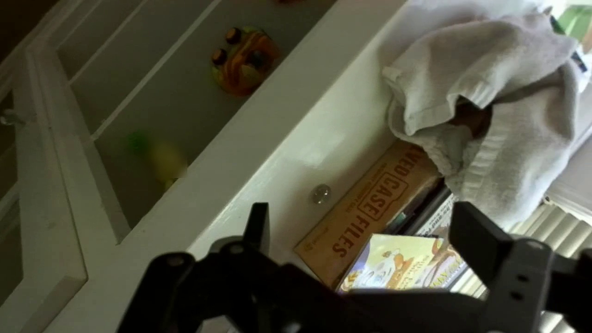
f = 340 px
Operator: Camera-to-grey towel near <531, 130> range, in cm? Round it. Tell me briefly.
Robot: 27 centimetres or so.
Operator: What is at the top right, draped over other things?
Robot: A crumpled cloth
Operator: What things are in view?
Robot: A cloth, books, a drawer with a round knob, a blurry orange toy, white-framed panels and gripper fingers
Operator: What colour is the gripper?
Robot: The gripper is black.
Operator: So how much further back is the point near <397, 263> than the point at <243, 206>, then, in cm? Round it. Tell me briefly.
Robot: About 7 centimetres.
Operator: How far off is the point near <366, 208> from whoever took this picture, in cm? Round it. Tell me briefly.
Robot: 33 centimetres.
